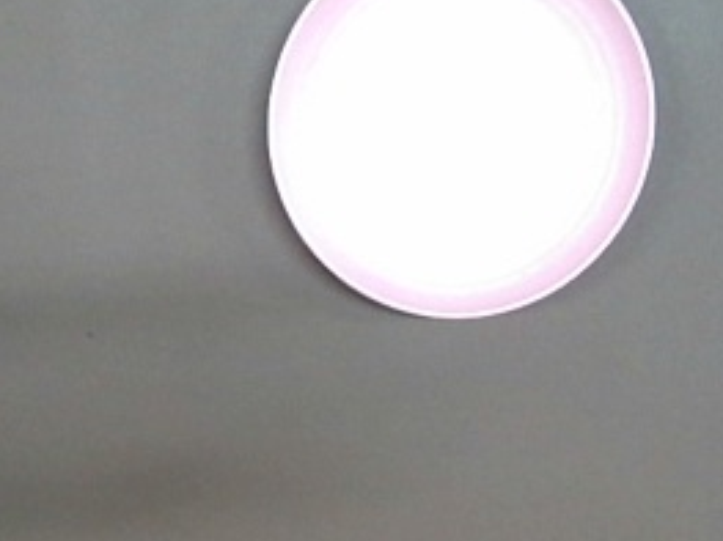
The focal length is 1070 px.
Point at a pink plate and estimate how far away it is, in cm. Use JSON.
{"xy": [463, 100], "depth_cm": 54.9}
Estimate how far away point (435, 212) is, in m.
0.56
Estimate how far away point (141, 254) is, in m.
0.58
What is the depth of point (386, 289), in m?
0.57
